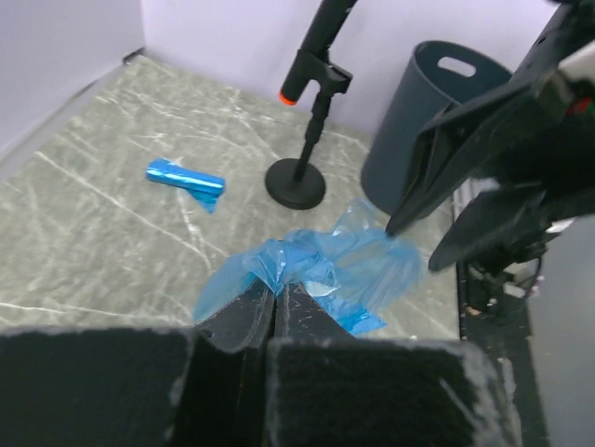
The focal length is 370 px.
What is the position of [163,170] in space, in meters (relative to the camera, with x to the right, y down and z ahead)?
(-0.209, -0.086, 0.571)

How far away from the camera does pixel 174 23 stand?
737 millimetres

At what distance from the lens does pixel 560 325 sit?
1.985 feet

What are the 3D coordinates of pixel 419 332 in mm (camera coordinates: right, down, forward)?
(182, 157, 534)

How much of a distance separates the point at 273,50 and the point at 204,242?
436mm

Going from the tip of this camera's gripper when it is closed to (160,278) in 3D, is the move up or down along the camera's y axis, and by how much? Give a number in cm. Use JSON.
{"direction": "down", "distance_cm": 5.4}

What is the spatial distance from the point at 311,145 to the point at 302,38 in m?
0.277

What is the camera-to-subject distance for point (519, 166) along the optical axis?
0.741 ft

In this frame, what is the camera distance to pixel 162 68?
2.459 ft

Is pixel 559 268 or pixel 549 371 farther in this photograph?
pixel 559 268

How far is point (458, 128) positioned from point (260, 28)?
0.603 m

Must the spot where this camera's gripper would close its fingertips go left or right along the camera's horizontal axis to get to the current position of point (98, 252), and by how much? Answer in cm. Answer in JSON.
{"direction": "left", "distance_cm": 26.2}

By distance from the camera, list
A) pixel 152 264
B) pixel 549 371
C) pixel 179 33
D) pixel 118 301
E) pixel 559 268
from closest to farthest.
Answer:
pixel 118 301
pixel 152 264
pixel 549 371
pixel 559 268
pixel 179 33

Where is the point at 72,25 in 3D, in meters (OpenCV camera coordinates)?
(-0.366, -0.327, 0.589)

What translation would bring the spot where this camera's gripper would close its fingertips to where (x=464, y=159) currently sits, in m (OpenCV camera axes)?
(0.101, -0.055, 0.056)

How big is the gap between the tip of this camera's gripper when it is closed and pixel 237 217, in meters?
0.438

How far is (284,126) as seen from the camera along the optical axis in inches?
29.03

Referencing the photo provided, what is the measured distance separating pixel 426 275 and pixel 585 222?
468mm

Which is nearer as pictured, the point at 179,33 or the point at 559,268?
the point at 559,268

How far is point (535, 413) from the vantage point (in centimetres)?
50.2

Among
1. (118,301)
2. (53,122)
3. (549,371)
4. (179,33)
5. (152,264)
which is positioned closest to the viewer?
(118,301)

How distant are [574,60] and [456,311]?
18.40 inches

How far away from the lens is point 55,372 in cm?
3.2

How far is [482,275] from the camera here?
2.016 ft

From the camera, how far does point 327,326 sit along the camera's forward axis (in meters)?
0.083

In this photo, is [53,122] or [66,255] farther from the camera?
[53,122]

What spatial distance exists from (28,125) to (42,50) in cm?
12.1
